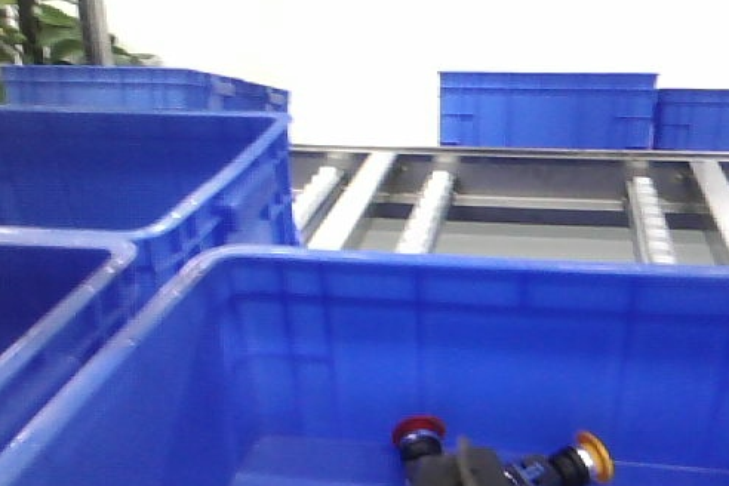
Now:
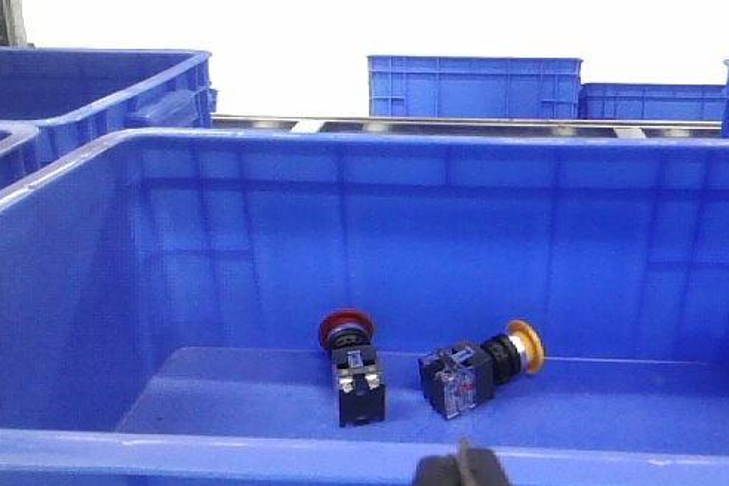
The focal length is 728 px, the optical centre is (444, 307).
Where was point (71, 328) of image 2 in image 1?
[168, 455]
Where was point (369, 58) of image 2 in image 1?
[440, 74]
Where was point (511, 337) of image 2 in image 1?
[580, 450]
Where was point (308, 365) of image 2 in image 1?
[380, 461]
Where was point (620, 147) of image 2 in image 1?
[698, 277]
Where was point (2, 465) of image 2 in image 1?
out of view
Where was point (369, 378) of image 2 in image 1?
out of view
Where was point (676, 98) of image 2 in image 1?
out of view
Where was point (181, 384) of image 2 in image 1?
[264, 481]
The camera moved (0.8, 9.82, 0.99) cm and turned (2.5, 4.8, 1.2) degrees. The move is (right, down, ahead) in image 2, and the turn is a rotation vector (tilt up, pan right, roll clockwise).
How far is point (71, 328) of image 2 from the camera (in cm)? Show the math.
Same point in image 1: (168, 455)
Lens distortion: small
With the camera's turn undone = (168, 455) rotated by (-2.5, -4.8, -1.2) degrees = (96, 501)
Parallax in y = 501 − 328 = 173 px
Pixels from centre = 501 − 307 = 194 px
Depth = (focal length × move down − pixels from centre × move ahead) / parallax = (728 × 9.82 − 194 × 0.99) / 173 = (7148.96 − 192.06) / 173 = 6956.9 / 173 = 40.2 cm
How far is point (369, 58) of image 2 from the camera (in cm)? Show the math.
Same point in image 1: (440, 74)
Lens distortion: small
With the camera's turn undone = (440, 74) rotated by (-2.5, -4.8, -1.2) degrees = (375, 108)
Parallax in y = 108 − 58 = 50 px
Pixels from centre = 108 − 307 = -199 px
Depth = (focal length × move down − pixels from centre × move ahead) / parallax = (728 × 9.82 − (-199) × 0.99) / 50 = (7148.96 − (-197.01)) / 50 = 7345.97 / 50 = 146.9 cm
